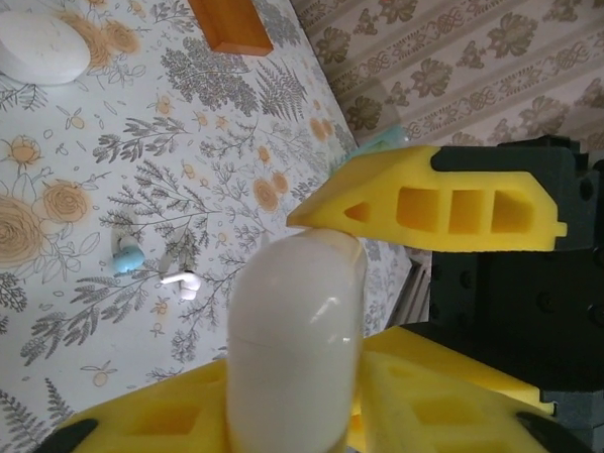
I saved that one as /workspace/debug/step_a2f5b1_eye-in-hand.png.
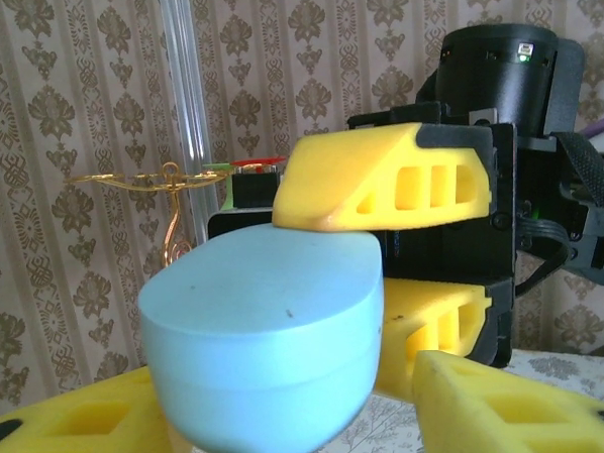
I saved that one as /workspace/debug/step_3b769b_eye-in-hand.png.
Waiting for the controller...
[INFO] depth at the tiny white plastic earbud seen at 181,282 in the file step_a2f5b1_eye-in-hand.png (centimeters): 31.0
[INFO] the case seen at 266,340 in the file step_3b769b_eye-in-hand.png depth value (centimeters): 4.8
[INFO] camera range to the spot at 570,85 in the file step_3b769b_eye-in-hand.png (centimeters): 20.8
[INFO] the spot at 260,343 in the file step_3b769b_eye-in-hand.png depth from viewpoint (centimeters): 4.8
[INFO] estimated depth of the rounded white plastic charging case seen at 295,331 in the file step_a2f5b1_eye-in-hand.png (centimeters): 5.7
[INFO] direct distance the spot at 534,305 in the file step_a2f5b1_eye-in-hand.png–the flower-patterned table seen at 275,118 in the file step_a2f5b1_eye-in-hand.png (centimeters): 44.3
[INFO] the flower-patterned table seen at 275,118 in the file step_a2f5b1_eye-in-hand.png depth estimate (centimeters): 52.1
